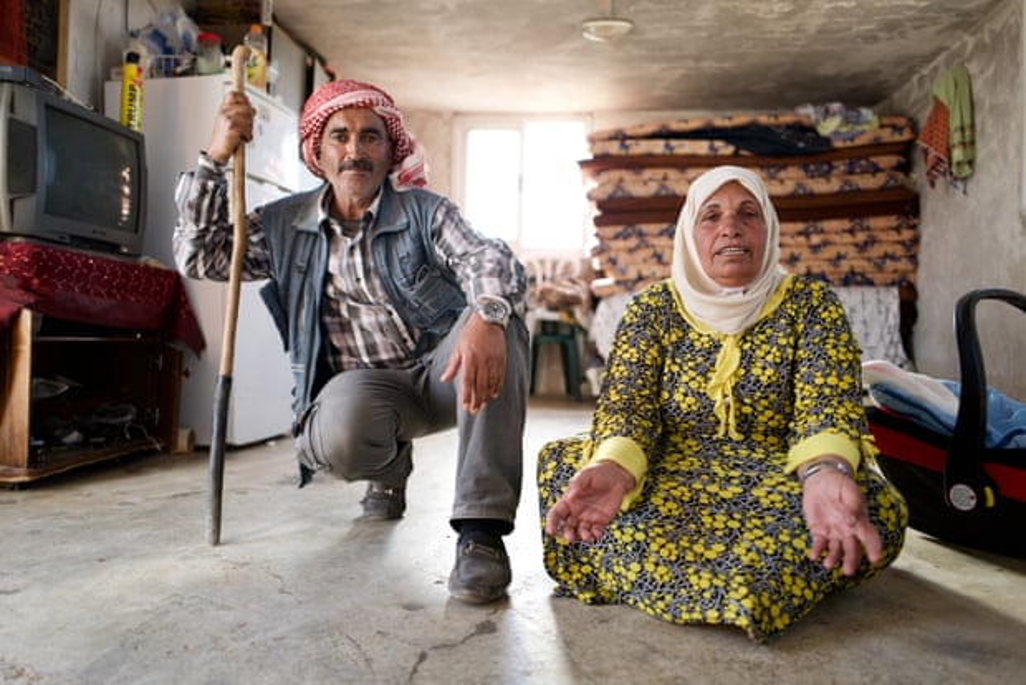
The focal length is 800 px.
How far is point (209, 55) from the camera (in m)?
3.715
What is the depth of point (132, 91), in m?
3.468
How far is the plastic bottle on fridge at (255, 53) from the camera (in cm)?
385.4
